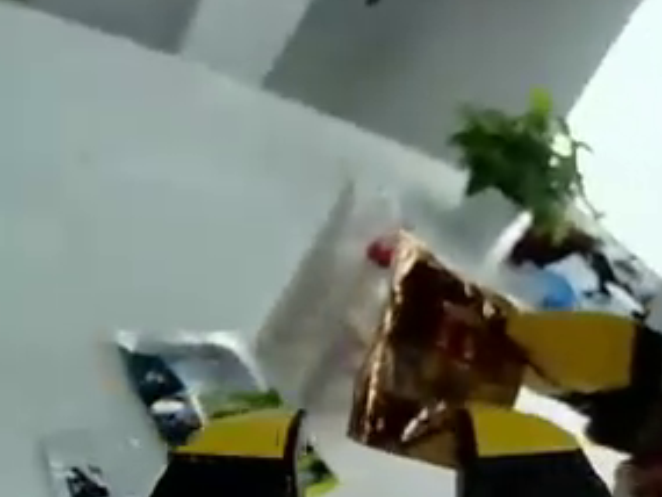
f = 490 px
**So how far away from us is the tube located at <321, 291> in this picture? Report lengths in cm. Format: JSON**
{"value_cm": 37.9}

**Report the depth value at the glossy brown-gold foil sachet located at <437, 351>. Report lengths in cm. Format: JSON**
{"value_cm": 14.0}

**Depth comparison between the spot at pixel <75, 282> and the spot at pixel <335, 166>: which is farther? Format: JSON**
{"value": "spot at pixel <335, 166>"}

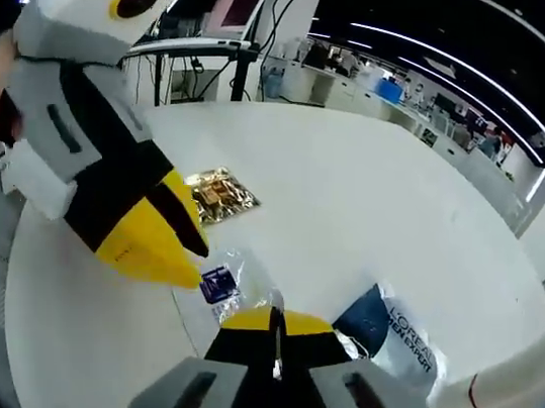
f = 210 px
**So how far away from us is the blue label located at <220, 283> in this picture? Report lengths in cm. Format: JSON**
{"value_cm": 12.7}

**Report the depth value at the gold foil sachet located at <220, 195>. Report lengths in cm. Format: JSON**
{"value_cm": 18.9}

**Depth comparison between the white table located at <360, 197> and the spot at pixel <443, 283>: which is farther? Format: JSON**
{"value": "white table located at <360, 197>"}

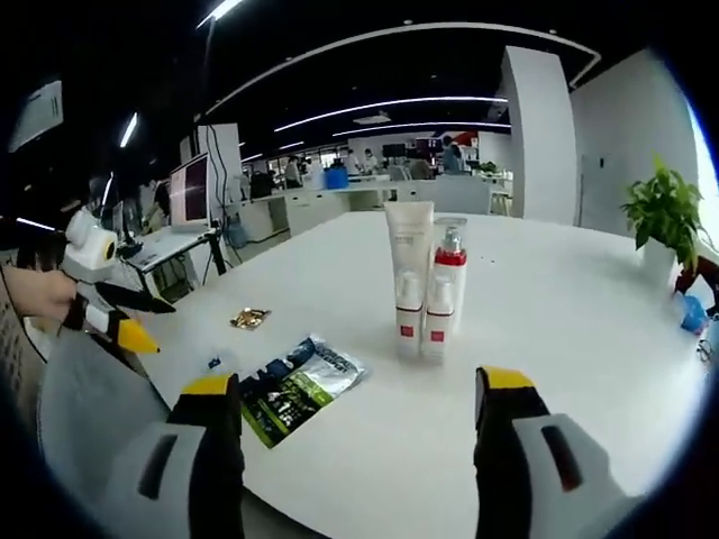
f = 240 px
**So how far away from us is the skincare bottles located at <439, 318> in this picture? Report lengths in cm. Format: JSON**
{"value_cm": 23.6}

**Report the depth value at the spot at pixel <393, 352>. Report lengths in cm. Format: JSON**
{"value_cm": 30.2}

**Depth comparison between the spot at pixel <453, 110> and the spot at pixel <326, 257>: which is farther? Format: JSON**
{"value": "spot at pixel <453, 110>"}

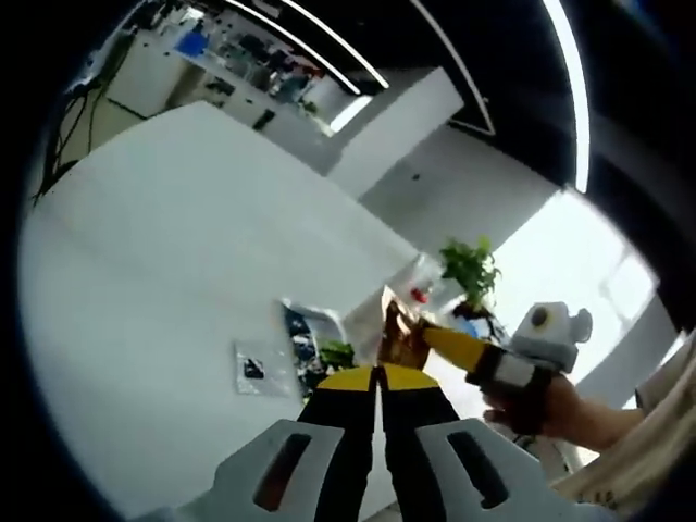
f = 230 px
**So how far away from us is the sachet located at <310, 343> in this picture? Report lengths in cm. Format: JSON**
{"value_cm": 29.7}

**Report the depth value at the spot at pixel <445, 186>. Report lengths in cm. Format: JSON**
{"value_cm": 288.8}

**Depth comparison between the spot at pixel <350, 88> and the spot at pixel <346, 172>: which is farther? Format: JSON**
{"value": "spot at pixel <350, 88>"}

